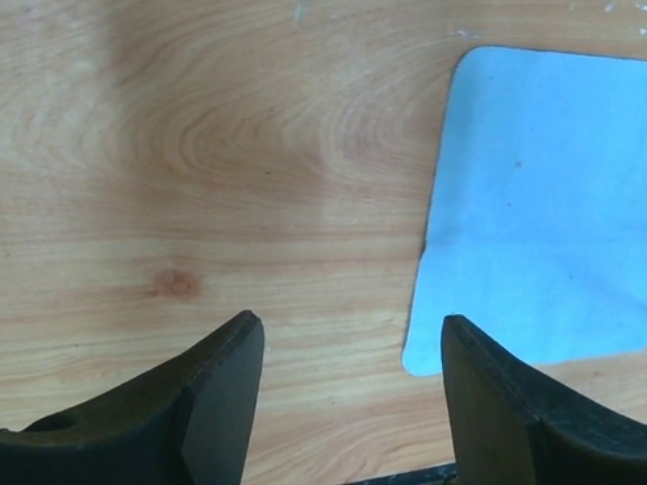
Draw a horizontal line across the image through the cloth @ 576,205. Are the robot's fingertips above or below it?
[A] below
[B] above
[A] below
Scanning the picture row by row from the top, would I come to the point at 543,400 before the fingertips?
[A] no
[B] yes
[A] no
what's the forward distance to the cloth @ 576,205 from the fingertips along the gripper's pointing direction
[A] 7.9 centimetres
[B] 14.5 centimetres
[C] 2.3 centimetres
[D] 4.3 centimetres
[A] 7.9 centimetres
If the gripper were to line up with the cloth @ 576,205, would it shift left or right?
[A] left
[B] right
[B] right
